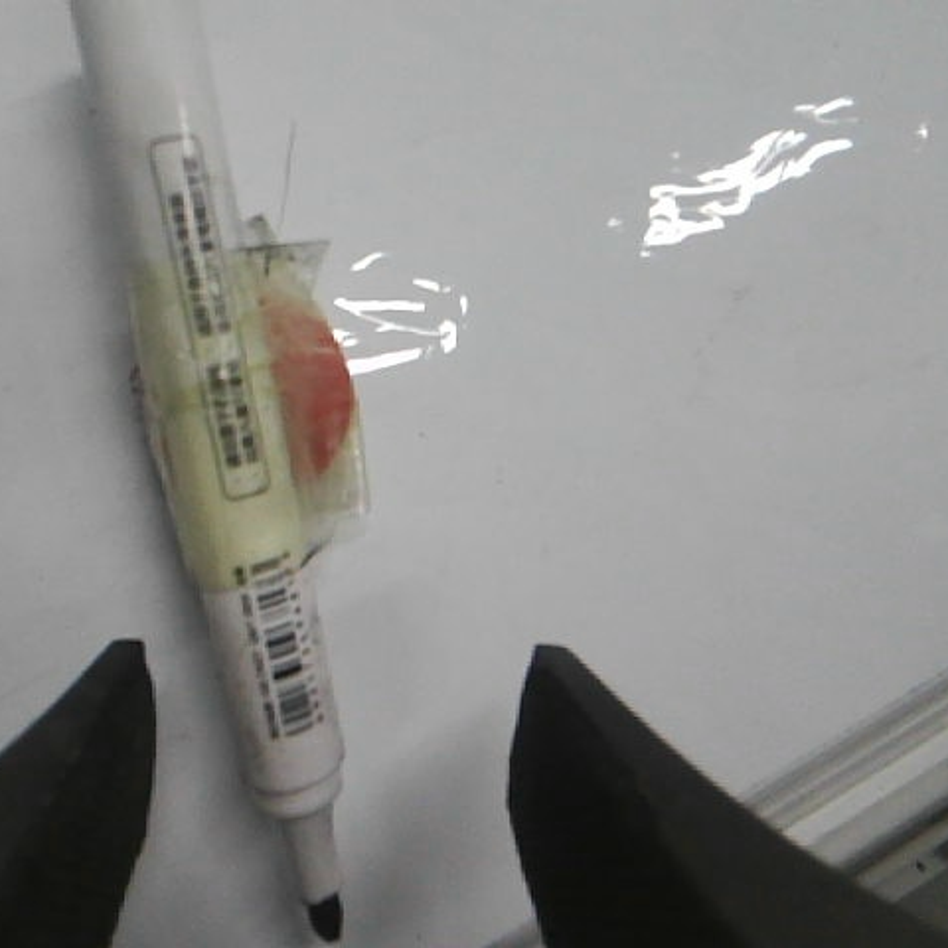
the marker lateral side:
Left.
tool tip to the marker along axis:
1.7 cm.
